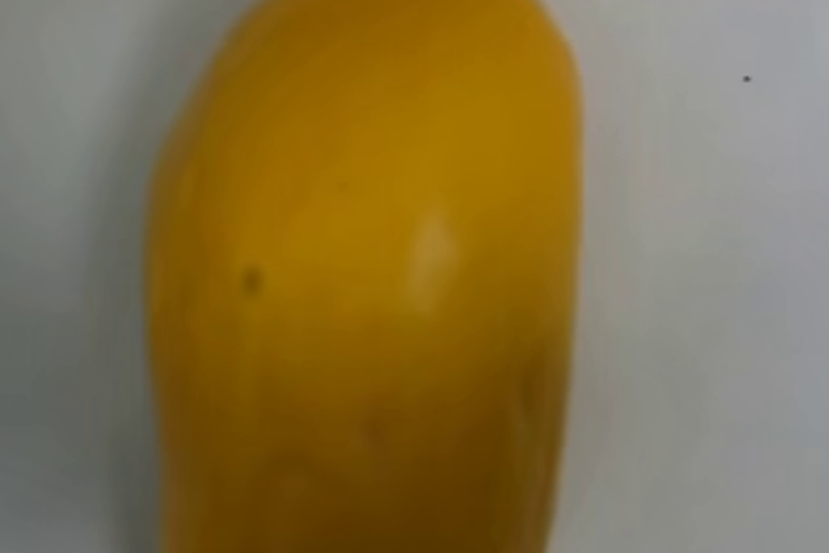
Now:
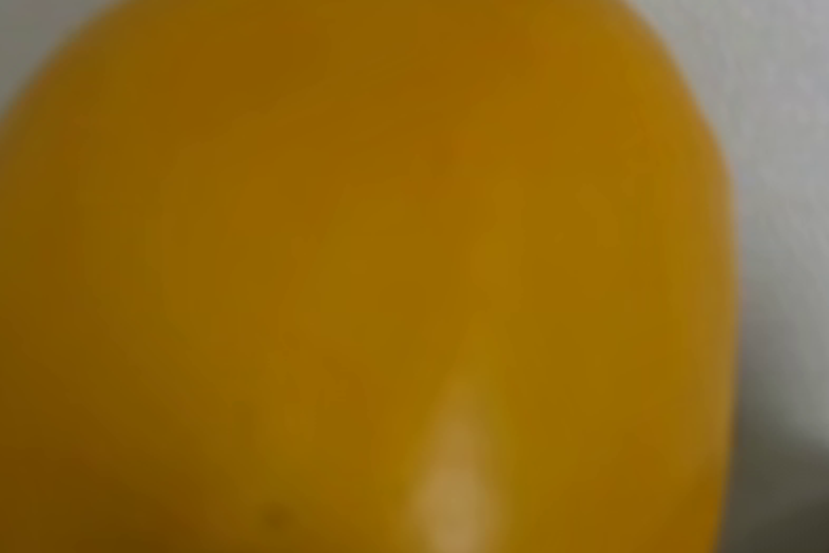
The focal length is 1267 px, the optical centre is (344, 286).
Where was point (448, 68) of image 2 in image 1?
out of view
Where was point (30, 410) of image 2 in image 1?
[238, 157]
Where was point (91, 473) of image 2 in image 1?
[268, 182]
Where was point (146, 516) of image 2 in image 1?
[294, 198]
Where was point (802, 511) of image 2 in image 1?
[696, 293]
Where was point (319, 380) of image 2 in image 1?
[375, 131]
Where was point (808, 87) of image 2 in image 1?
[672, 23]
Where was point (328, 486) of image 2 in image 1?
[380, 179]
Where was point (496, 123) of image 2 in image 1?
[463, 13]
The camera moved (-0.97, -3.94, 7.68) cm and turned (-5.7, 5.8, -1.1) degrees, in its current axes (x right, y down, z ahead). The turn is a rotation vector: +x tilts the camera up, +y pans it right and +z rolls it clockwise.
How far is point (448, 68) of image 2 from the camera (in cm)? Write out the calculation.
In image 1: out of view, so can't triangulate
Depth ~ 7.9 cm
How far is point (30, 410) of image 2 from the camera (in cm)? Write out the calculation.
In image 1: (238, 157)
Lens distortion: small
With the camera's turn undone = (238, 157) rotated by (5.7, -5.8, 1.1) degrees = (108, 22)
Shift in y = 22 - 410 = -388 px
Pixels from centre = 22 - 286 = -264 px
Depth = (focal length * move down - pixels from centre * move ahead) / shift = (1267 * (-3.94) - (-264) * 7.68) / (-388) = (-4991.98 - (-2027.52)) / (-388) = -2964.46 / (-388) = 7.6 cm
